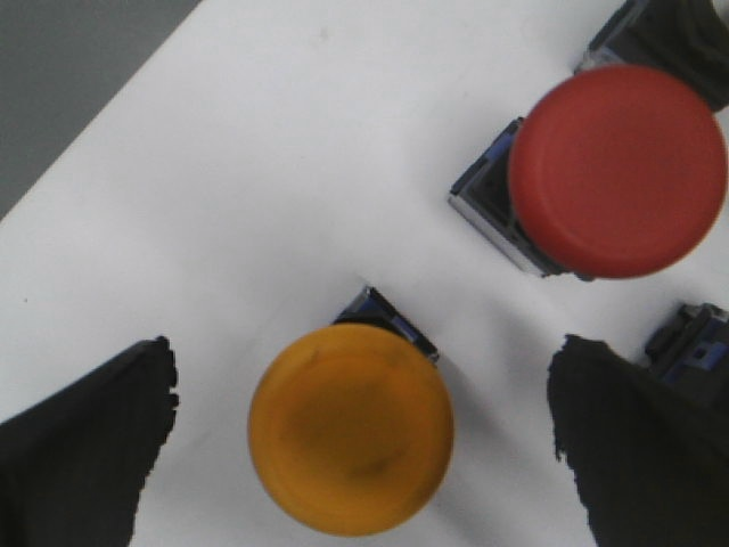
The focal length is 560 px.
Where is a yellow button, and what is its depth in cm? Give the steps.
Pixel: (350, 421)
Opposite edges: (248, 429), (452, 429)
Apparent span = 452 - 248 = 204 px
Real span ≈ 3.8 cm
Distance = focal length × real span / apparent span = 560 × 3.8 / 204 = 10.4 cm
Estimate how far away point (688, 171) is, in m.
0.100
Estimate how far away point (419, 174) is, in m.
0.176
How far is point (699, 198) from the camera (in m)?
0.100
